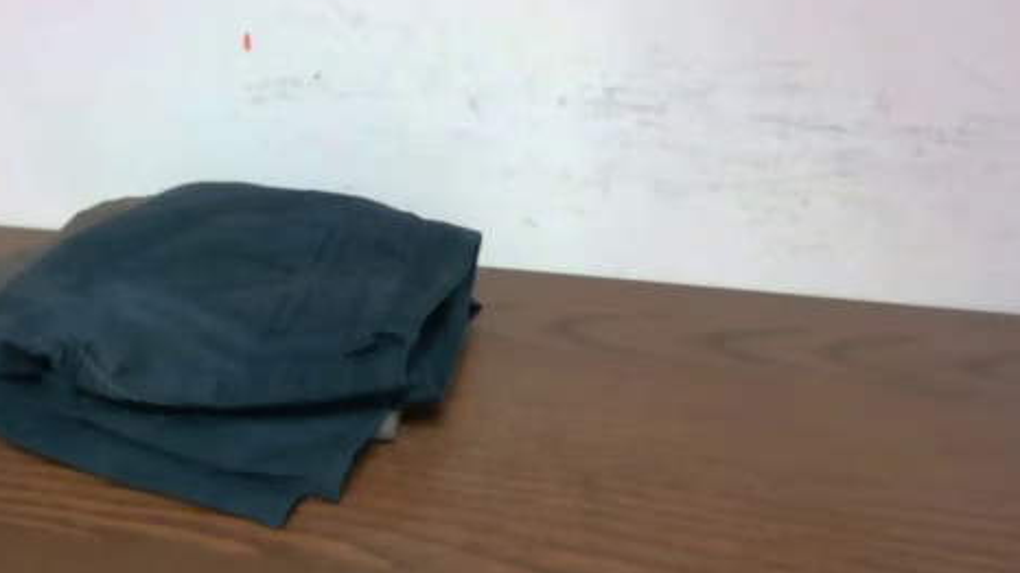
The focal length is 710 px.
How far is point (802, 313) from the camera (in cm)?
58.0
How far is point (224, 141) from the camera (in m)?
0.583
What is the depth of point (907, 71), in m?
0.513
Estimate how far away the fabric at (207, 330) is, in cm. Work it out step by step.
Physical size ≈ 25.3 cm
Opposite edges: (16, 277), (444, 397)
Apparent size = √((444 − 16)² + (397 − 277)²) = 445 px
Distance from the camera = focal length × physical size ÷ apparent size = 710 × 25.3 ÷ 445 = 40.4 cm
